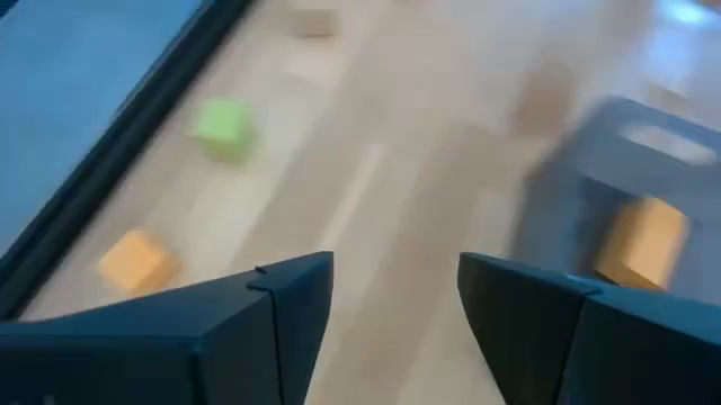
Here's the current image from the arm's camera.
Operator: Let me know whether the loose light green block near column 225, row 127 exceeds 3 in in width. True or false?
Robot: false
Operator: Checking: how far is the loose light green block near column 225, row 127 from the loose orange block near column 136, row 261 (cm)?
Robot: 10.5
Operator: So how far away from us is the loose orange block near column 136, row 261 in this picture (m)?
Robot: 0.227
